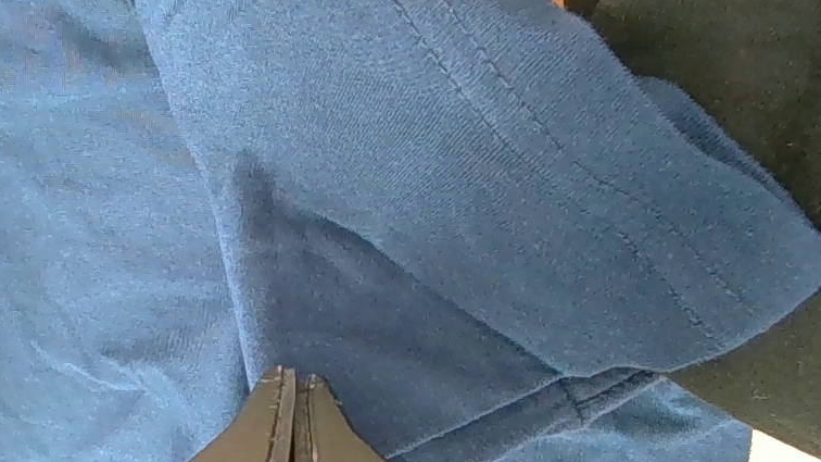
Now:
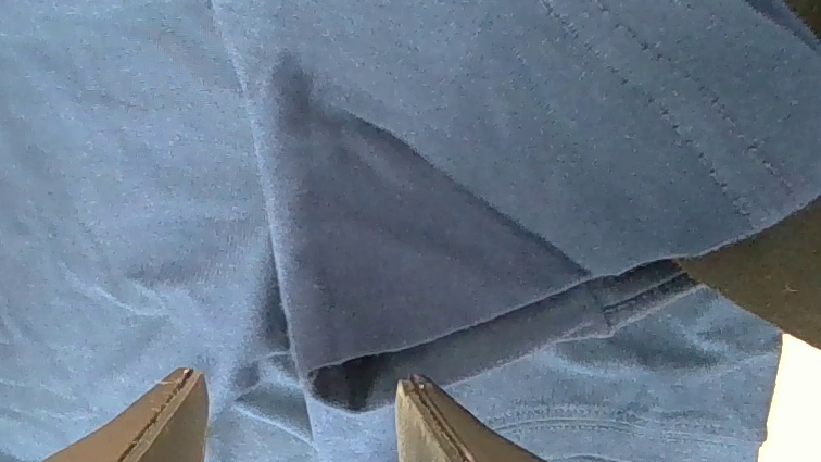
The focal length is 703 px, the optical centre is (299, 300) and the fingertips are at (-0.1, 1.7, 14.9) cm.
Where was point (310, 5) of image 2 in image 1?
[267, 111]
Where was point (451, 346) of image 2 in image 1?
[426, 453]
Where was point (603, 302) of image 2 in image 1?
[575, 398]
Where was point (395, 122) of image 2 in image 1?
[359, 222]
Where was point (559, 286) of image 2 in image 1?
[532, 386]
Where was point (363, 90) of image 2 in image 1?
[325, 190]
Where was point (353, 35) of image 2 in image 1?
[312, 140]
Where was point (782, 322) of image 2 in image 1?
[754, 423]
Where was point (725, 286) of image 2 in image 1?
[696, 389]
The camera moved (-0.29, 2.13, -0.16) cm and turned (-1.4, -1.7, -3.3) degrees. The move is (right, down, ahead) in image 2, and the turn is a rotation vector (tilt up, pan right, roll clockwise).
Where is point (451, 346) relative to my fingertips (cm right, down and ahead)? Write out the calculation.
In image 1: (426, 453)
Lens distortion: small
Without the rotation = (426, 453) rotated by (1.4, 1.7, 3.3) degrees = (438, 444)
Parallax in y = 444 - 346 = 98 px
Pixels from centre = 444 - 300 = 144 px
Depth = (focal length * move down - pixels from centre * move ahead) / parallax = (703 * 2.13 - 144 * (-0.16)) / 98 = (1497.39 - (-23.04)) / 98 = 1520.43 / 98 = 15.5 cm
Right of the camera = (x - centre x) * depth / focal length = (451 - 299) * 15.5 / 703 = 3.4 cm
Down from the camera = (y - centre y) * depth / focal length = (346 - 300) * 15.5 / 703 = 1.0 cm
Offset = (right, down, depth) - fingertips = (3.4, 1.0, 15.5) - (-0.1, 1.7, 14.9) = (3.5, -0.7, 0.6) cm
If I closed now, would that point be between the fingertips? maybe
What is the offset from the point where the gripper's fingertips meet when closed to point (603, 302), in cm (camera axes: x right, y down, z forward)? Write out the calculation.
In image 1: (575, 398)
Lens distortion: small
Without the rotation = (575, 398) rotated by (1.4, 1.7, 3.3) degrees = (593, 398)
Parallax in y = 398 - 302 = 96 px
Pixels from centre = 398 - 300 = 98 px
Depth = (focal length * move down - pixels from centre * move ahead) / parallax = (703 * 2.13 - 98 * (-0.16)) / 96 = (1497.39 - (-15.68)) / 96 = 1513.07 / 96 = 15.8 cm
Right of the camera = (x - centre x) * depth / focal length = (603 - 299) * 15.8 / 703 = 6.8 cm
Down from the camera = (y - centre y) * depth / focal length = (302 - 300) * 15.8 / 703 = 0.0 cm
Offset = (right, down, depth) - fingertips = (6.8, 0.0, 15.8) - (-0.1, 1.7, 14.9) = (6.9, -1.7, 0.9) cm
If I closed now, would that point be between the fingertips? no
